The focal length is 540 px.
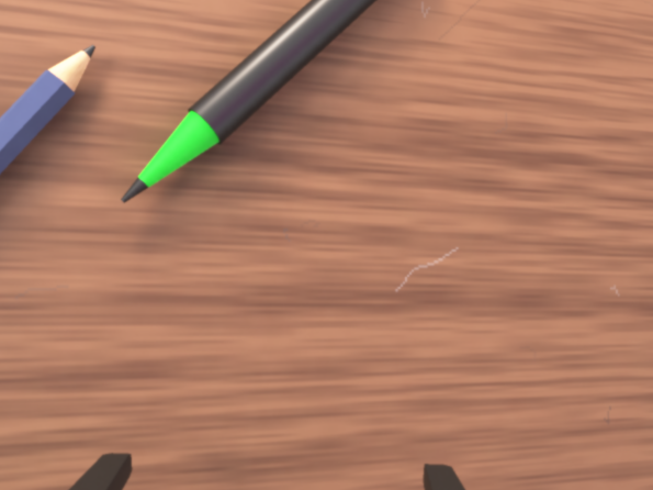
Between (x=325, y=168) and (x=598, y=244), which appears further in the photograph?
(x=598, y=244)

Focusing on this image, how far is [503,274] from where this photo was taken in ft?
0.559

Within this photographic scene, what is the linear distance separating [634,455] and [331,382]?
0.107 metres

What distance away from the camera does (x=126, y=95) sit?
0.478 feet

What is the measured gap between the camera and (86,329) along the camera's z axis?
0.458 ft

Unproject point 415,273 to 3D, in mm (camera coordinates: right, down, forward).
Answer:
(27, 8, 163)

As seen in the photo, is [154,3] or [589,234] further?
[589,234]

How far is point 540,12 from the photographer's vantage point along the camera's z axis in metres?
0.180

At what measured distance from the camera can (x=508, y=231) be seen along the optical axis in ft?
0.564

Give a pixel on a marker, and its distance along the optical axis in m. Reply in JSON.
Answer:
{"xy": [262, 74], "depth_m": 0.143}

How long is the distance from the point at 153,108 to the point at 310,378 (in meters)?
0.087

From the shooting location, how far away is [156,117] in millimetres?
147

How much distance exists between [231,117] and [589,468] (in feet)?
0.512

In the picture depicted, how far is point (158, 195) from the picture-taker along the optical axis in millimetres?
146

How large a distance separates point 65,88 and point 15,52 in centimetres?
1.9

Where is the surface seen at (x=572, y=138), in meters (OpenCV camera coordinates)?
(0.082, -0.035, 0.180)

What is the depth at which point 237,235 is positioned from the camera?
15.1 cm
